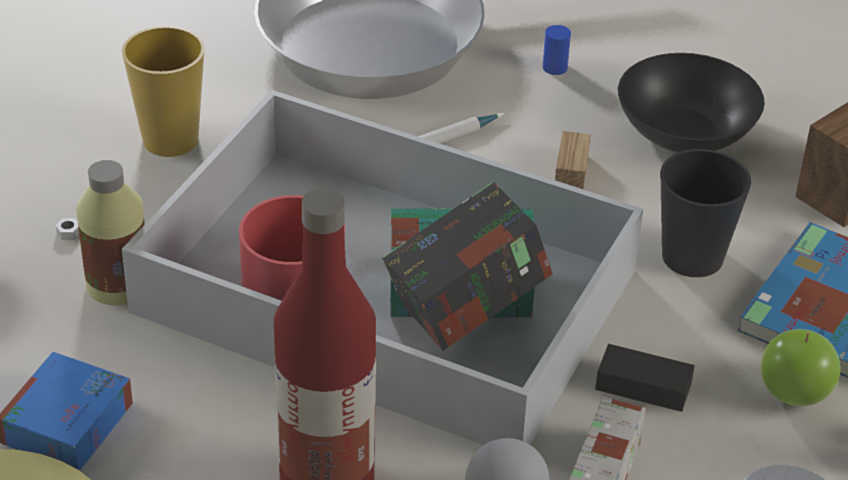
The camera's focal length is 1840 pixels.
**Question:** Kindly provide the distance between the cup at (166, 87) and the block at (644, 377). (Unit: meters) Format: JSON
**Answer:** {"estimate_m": 0.53}

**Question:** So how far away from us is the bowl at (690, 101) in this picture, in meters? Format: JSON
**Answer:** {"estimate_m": 1.88}

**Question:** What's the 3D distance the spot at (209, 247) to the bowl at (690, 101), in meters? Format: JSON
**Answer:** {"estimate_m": 0.52}

